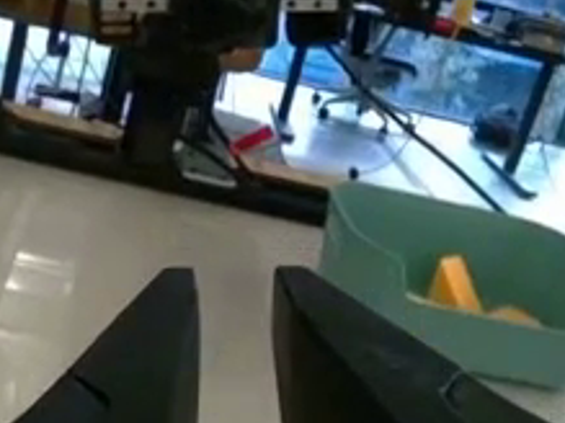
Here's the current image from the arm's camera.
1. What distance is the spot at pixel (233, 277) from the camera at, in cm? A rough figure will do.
approximately 63 centimetres
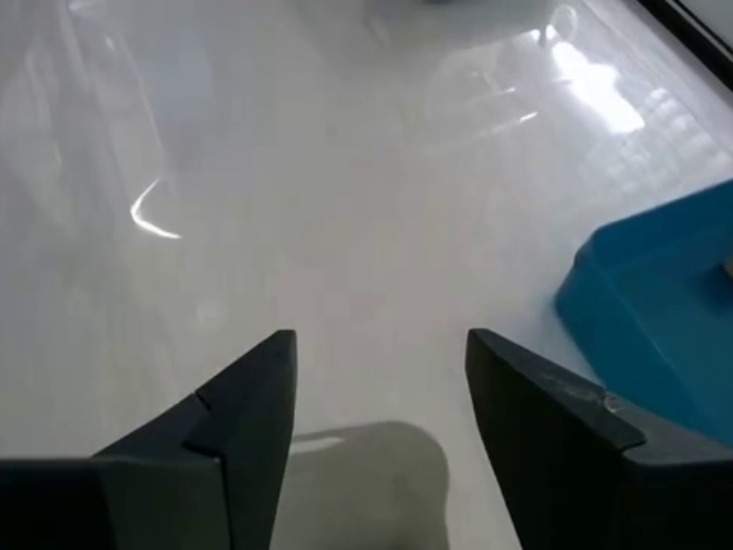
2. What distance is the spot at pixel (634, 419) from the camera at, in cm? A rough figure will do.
approximately 7 centimetres
